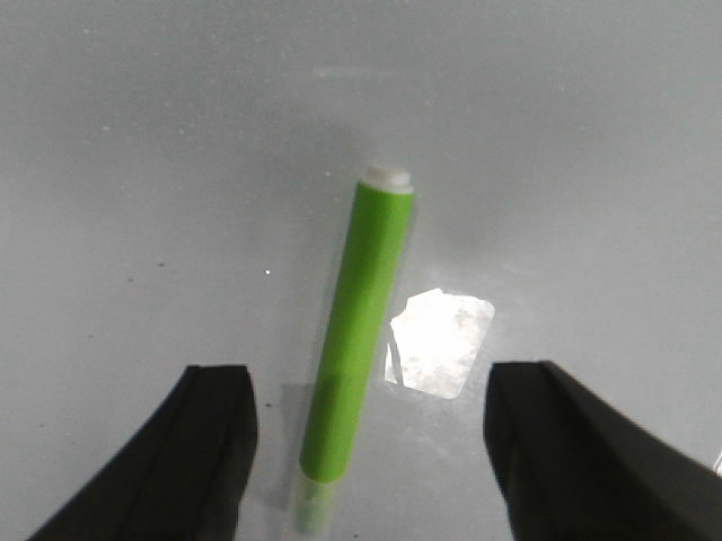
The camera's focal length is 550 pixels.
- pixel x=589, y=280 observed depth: 0.16 m
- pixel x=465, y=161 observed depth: 0.16 m
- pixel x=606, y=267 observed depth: 0.16 m
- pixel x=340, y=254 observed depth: 0.16 m
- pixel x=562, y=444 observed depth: 0.09 m
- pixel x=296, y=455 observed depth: 0.18 m
